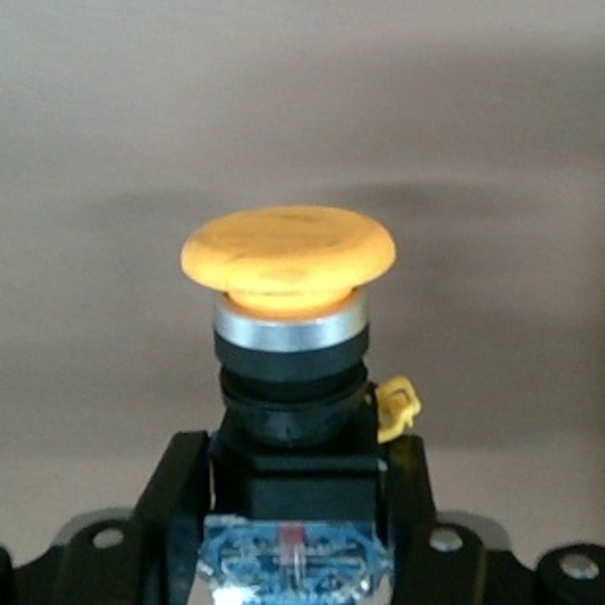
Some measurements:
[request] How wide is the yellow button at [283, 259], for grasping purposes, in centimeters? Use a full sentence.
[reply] The width across the yellow button at [283, 259] works out to 3.9 cm.
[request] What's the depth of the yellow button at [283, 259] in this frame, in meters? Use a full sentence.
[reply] Measured from the camera, the yellow button at [283, 259] is 0.136 m away.
